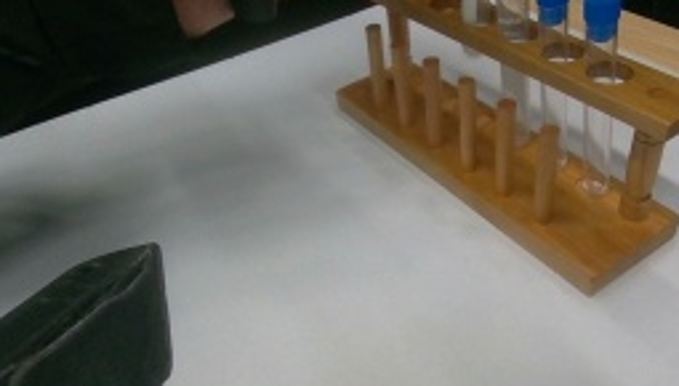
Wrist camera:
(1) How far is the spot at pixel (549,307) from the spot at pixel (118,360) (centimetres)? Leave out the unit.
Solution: 24.1
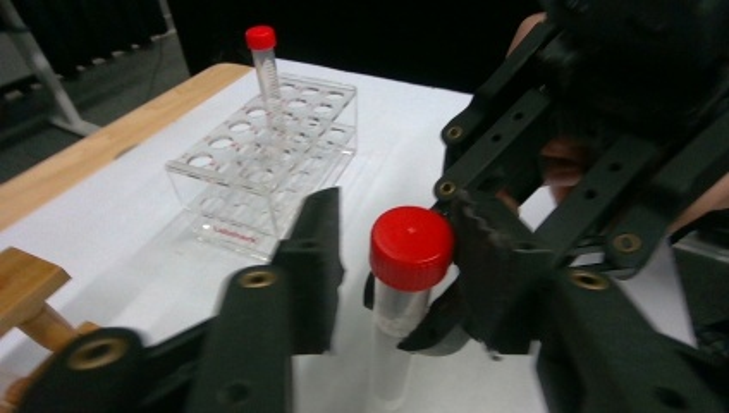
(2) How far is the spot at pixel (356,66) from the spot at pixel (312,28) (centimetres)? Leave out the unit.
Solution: 18.7
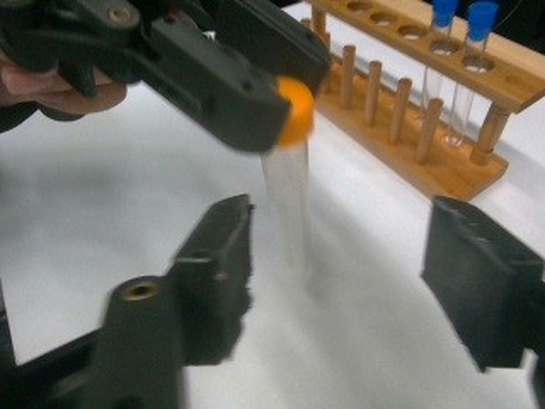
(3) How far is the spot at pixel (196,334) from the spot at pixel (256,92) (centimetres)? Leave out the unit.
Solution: 5.8
